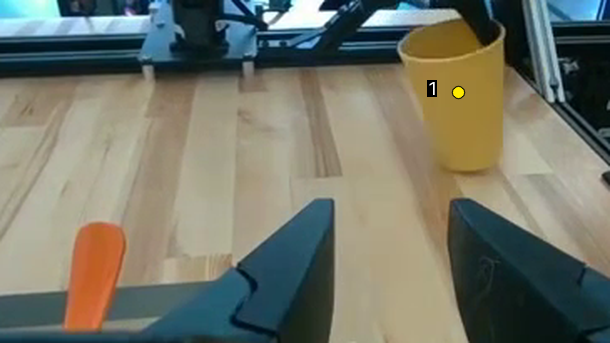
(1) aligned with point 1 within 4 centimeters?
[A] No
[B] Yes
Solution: [A]
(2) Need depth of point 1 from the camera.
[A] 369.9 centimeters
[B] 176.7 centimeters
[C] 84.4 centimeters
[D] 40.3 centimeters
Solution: [D]
